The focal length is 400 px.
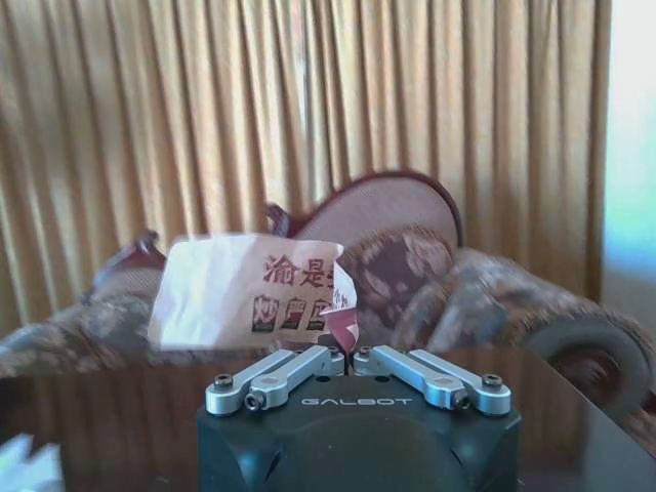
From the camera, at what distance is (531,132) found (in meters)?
2.23

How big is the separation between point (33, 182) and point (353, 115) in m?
1.85

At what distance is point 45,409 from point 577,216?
2571mm

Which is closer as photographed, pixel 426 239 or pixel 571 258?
pixel 426 239

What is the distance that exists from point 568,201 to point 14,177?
3.17 m

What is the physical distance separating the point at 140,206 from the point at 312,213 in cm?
114.4

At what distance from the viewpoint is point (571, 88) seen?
2.19 metres

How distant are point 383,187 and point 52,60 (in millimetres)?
1929

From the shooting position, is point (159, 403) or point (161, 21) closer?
point (159, 403)

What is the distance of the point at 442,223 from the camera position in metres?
1.69

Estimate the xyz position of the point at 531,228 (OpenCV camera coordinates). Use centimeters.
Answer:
(119.3, -11.5, 229.8)

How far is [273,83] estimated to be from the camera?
2.15m

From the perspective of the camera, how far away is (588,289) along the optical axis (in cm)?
231.5

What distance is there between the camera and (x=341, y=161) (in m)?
2.26

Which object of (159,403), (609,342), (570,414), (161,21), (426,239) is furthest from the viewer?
(161,21)

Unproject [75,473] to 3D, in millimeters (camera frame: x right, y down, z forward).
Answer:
(-239, 216, 380)

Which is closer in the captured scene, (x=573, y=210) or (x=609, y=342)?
(x=609, y=342)

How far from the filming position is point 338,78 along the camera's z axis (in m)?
2.19

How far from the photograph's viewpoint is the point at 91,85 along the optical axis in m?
2.17

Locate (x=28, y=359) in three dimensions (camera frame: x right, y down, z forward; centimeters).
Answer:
(-97.6, 36.8, 130.7)

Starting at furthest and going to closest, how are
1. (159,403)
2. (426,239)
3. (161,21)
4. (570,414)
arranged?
(161,21) → (426,239) → (159,403) → (570,414)

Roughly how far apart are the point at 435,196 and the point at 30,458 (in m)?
1.58

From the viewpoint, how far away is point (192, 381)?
0.54m
